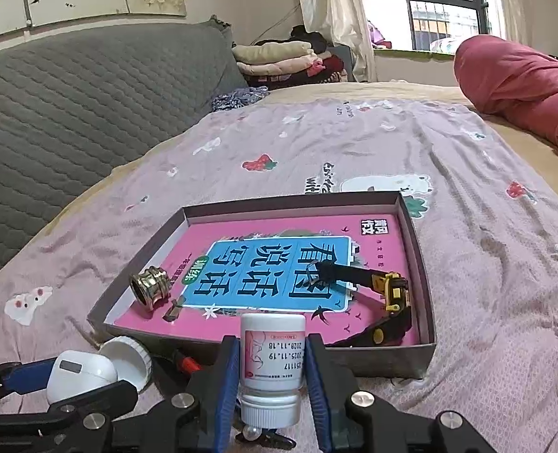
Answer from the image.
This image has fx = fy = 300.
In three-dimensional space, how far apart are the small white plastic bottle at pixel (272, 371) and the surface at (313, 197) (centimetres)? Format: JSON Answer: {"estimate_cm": 29.0}
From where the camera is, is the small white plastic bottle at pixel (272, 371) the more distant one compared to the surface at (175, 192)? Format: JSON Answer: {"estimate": false}
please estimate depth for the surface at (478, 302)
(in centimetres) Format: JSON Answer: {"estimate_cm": 21.5}
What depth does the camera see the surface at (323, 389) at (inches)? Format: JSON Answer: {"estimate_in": 3.1}
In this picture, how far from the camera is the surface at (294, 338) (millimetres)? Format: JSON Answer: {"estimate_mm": 104}
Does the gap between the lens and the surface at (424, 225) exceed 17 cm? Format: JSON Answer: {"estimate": true}
